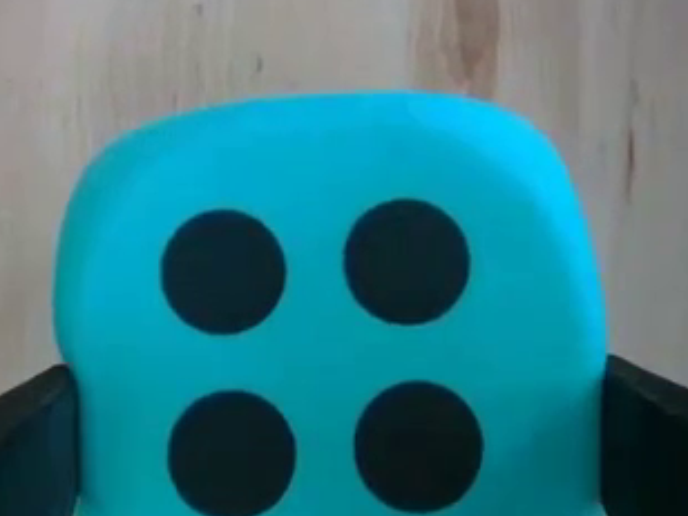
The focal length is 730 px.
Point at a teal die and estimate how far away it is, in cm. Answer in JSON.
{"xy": [331, 327], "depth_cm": 9.9}
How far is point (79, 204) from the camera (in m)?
0.10
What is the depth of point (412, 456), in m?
0.10
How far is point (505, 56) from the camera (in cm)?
18.3
